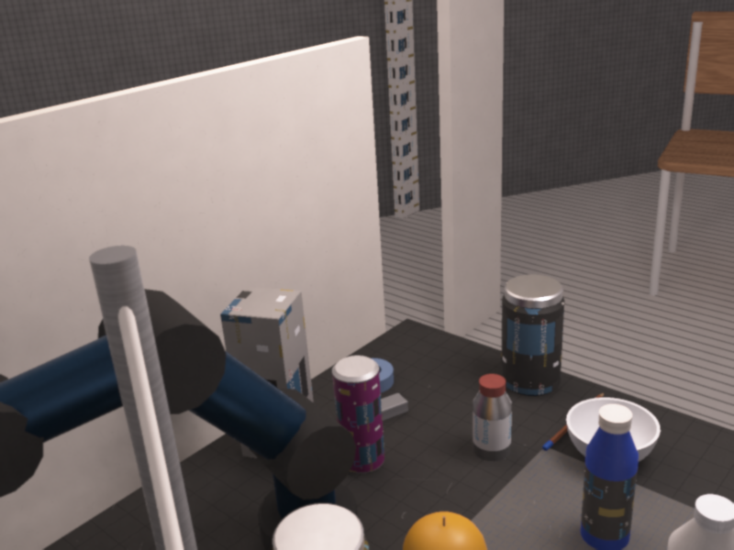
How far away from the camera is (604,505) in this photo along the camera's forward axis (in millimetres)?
758

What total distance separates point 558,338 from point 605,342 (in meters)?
1.416

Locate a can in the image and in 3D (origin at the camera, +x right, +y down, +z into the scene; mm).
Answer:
(361, 409), at (-7, 150, 871)

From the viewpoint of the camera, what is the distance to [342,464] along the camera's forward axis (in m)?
0.769

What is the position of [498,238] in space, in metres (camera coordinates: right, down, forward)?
(0.412, -0.113, 2.437)

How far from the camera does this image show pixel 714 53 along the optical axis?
2.568 meters

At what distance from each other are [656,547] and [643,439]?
0.156 m

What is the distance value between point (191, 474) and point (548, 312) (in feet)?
1.577

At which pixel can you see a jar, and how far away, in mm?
(532,335), 990 mm

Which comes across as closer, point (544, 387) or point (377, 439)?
point (377, 439)

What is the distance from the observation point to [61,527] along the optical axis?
0.916m

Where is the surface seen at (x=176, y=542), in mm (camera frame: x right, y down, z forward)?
(-107, 150, 437)

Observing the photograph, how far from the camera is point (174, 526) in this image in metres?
0.442

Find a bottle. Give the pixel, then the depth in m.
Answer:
[492, 419], 0.895 m

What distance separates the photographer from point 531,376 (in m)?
1.016

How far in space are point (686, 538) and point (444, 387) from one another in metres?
0.470

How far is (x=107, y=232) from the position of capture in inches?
34.22

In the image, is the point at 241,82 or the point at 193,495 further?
the point at 241,82

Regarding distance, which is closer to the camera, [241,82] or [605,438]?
[605,438]

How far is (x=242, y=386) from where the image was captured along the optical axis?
0.688m
